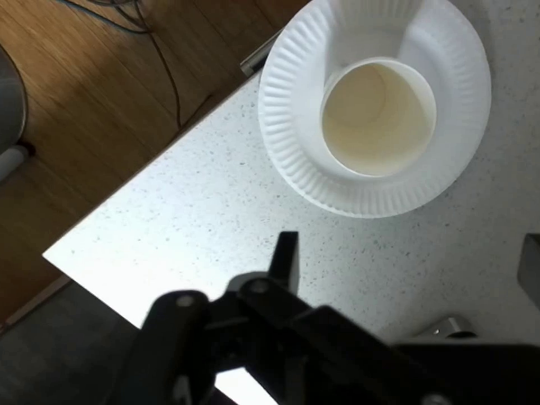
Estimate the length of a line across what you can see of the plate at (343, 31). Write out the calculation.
Real size ≈ 23.0 cm
Edges: (258, 108), (489, 108)
Size in pixels = 489 - 258 = 231 px
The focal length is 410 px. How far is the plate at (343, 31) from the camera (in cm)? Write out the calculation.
Distance from the camera = focal length · real size / size in pixels = 410 · 23.0 / 231 = 40.8 cm
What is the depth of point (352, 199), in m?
0.438
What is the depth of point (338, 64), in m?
0.387
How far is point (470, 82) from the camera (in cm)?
40.1
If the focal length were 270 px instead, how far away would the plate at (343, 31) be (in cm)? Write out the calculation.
Distance from the camera = focal length · real size / size in pixels = 270 · 23.0 / 231 = 26.9 cm
